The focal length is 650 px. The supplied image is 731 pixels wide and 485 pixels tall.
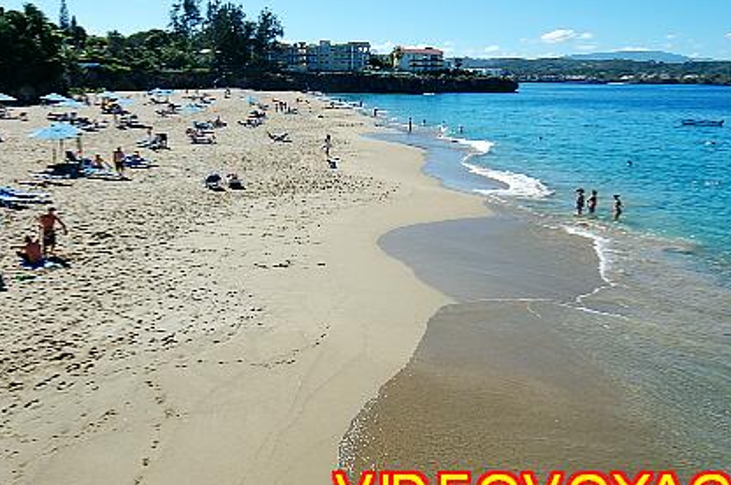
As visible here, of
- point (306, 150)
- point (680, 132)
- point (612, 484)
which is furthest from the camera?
point (680, 132)

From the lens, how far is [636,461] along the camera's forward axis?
8501 millimetres

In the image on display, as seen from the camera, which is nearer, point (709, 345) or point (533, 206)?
point (709, 345)

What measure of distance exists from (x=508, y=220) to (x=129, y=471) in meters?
17.2

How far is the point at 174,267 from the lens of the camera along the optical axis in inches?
567

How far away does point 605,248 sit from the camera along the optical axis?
64.0 ft

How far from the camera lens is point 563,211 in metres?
25.1

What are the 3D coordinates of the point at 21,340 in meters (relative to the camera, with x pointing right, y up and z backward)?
(-5.40, -1.52, -10.18)

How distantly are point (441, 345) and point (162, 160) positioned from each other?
71.2 feet

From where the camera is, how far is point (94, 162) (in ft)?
86.8

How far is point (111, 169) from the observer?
26.4m

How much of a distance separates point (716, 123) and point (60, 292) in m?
83.3

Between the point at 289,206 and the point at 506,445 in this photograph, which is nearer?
the point at 506,445

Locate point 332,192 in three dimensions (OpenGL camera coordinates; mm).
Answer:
(-1308, 2008, -25642)

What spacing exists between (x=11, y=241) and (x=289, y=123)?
4191 cm

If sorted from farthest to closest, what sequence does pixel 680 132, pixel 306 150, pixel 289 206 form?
pixel 680 132 > pixel 306 150 > pixel 289 206

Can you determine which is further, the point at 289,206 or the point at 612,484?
the point at 289,206

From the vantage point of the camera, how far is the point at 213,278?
14.0 m

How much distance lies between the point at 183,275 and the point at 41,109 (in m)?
45.1

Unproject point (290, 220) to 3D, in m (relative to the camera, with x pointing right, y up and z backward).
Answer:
(-2.34, 0.70, -20.12)

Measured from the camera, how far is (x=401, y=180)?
3051cm

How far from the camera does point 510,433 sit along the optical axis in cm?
890

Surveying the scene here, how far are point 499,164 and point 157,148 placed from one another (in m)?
20.2
